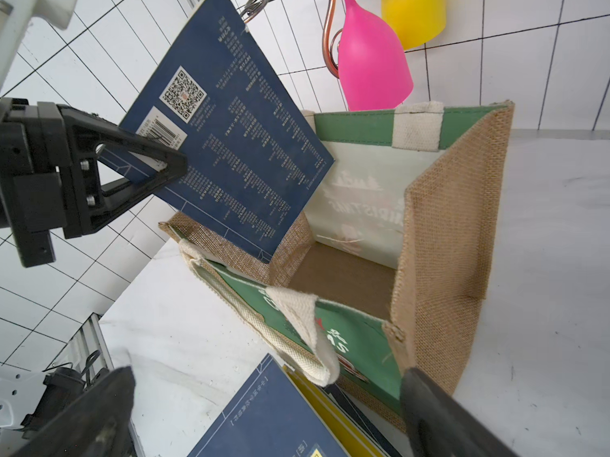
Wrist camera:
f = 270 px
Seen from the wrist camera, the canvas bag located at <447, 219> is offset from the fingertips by 0.135 m right.
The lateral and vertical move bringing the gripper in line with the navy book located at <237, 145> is 0.025 m left and 0.044 m up.
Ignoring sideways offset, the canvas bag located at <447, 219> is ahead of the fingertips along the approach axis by 0.123 m.
